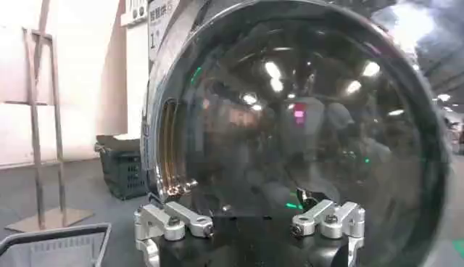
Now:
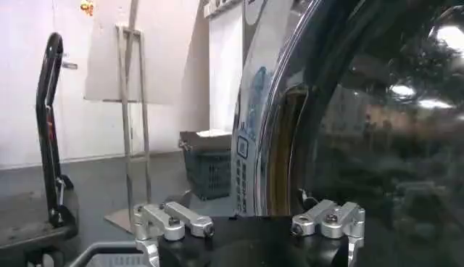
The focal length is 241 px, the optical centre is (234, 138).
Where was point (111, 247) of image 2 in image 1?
[30, 237]
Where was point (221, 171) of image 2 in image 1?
[138, 171]
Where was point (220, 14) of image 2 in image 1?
[138, 26]
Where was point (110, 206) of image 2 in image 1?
[12, 216]
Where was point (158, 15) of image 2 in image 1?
[72, 21]
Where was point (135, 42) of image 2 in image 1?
[45, 45]
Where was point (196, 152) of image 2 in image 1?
[115, 154]
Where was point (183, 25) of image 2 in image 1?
[100, 32]
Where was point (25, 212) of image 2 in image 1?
out of view
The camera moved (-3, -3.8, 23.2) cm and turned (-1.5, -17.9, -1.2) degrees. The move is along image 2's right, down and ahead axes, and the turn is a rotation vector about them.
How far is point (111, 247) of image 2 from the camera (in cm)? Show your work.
In image 1: (30, 237)
Lens distortion: small
Without the rotation = (30, 237) rotated by (1.5, 17.9, 1.2) degrees = (135, 210)
Parallax in y = 210 − 247 = -37 px
Pixels from centre = 210 − 138 = 72 px
Depth = (focal length × move down − pixels from centre × move ahead) / parallax = (241 × (-3.8) − 72 × 23.2) / (-37) = (-915.8 − 1670.4) / (-37) = -2586.2 / (-37) = 69.9 cm
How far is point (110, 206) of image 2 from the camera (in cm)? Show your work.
In image 1: (12, 216)
Lens distortion: small
Without the rotation = (12, 216) rotated by (1.5, 17.9, 1.2) degrees = (123, 192)
Parallax in y = 192 − 206 = -14 px
Pixels from centre = 192 − 138 = 54 px
Depth = (focal length × move down − pixels from centre × move ahead) / parallax = (241 × (-3.8) − 54 × 23.2) / (-14) = (-915.8 − 1252.8) / (-14) = -2168.6 / (-14) = 154.9 cm
